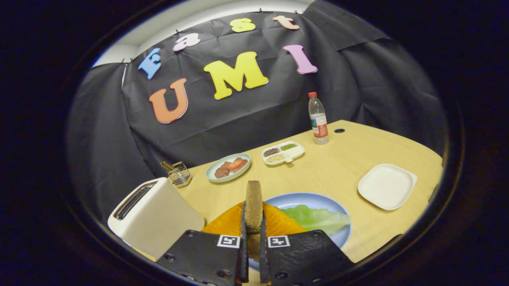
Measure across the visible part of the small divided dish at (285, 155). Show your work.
Real span ≈ 16.3 cm
Edges: (263, 159), (302, 147)
Span in the image = √((302 - 263)² + (159 - 147)²) = 41 px
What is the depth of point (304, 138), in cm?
59.6
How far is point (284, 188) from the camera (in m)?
0.309
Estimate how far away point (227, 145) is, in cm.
79.1
